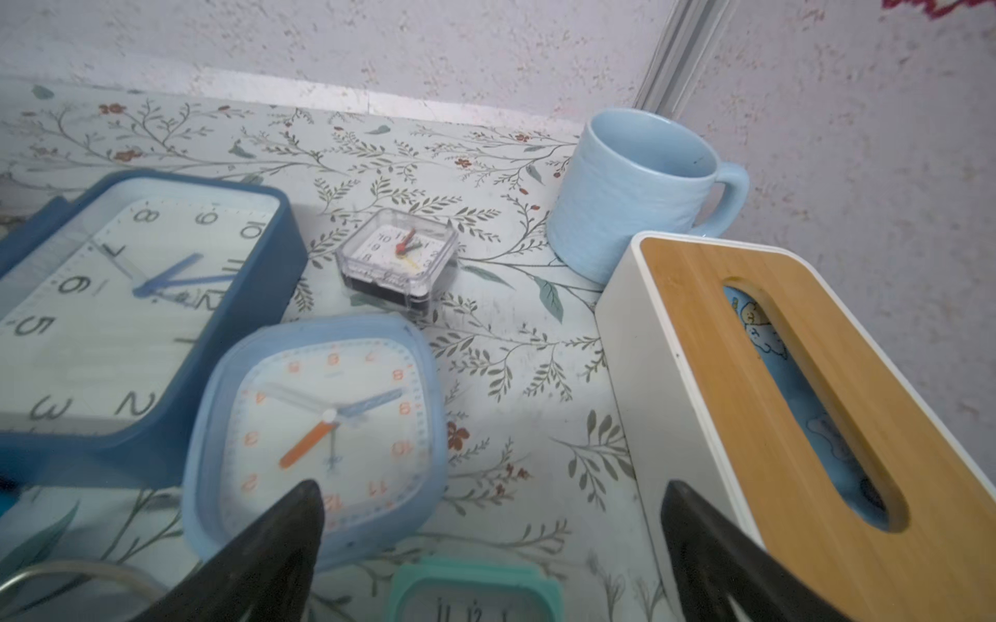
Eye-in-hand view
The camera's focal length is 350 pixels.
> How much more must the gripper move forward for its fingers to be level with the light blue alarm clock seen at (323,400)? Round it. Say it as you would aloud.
Six centimetres
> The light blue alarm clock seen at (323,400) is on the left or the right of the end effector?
Left
